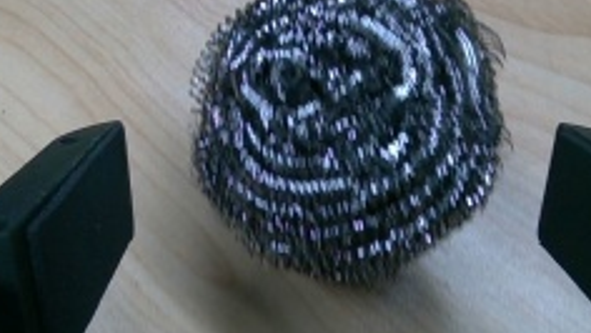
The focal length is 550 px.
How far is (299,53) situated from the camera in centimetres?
9.8

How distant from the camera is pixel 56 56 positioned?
151 millimetres

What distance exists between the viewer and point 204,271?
131 mm

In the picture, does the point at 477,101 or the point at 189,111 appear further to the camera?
the point at 189,111

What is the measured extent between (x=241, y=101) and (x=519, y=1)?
0.353ft

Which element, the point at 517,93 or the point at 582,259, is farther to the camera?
the point at 517,93

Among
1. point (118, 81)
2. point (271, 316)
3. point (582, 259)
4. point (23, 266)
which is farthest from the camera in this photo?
point (118, 81)

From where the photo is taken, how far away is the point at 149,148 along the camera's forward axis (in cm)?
14.2

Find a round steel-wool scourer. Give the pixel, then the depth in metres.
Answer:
(346, 126), 0.095 metres

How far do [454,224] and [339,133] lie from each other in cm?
2.6

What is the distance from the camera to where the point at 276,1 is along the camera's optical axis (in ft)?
0.339

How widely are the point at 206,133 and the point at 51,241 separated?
1.57 inches

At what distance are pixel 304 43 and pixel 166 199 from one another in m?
0.060

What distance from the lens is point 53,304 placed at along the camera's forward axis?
6.9 cm

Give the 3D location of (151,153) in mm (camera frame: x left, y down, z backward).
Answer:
(37, -3, -141)

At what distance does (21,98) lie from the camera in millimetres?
146

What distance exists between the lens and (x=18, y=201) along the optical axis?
68 millimetres

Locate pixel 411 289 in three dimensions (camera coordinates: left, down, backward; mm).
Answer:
(-27, 29, -130)
